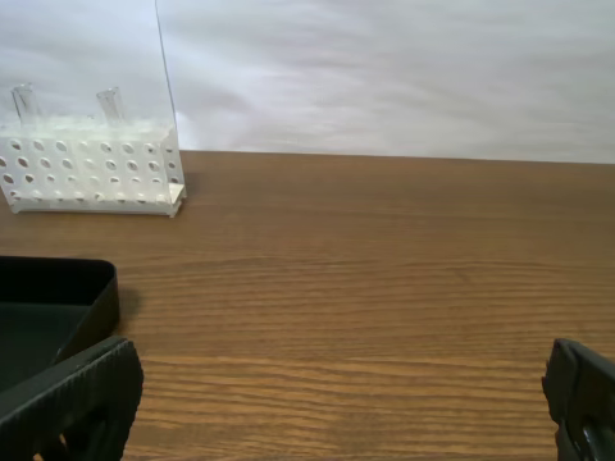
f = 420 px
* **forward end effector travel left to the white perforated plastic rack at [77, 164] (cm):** 33.5
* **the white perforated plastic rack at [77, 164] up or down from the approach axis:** down
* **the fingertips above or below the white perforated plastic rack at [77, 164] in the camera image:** below
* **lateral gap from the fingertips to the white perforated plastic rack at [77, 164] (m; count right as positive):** -0.279
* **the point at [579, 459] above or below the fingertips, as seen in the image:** below
